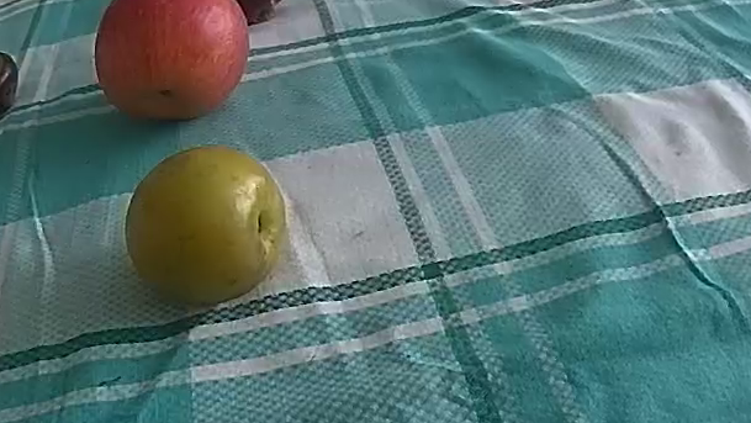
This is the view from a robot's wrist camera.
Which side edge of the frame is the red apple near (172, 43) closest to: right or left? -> left
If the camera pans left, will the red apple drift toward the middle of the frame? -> yes
